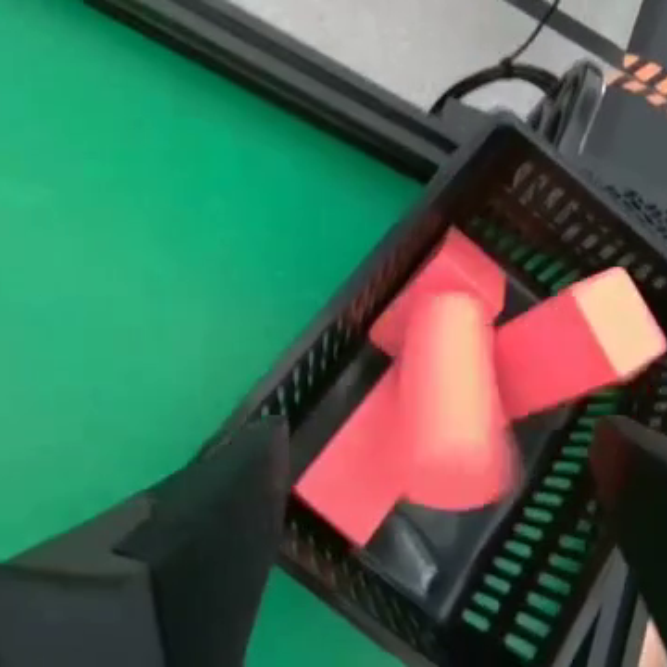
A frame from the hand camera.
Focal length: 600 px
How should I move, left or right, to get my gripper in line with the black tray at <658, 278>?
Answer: Right
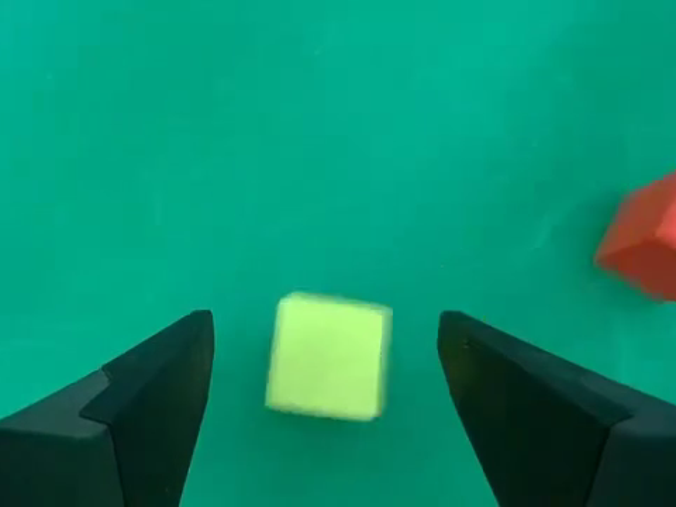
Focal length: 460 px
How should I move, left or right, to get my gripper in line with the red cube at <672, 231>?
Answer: Right
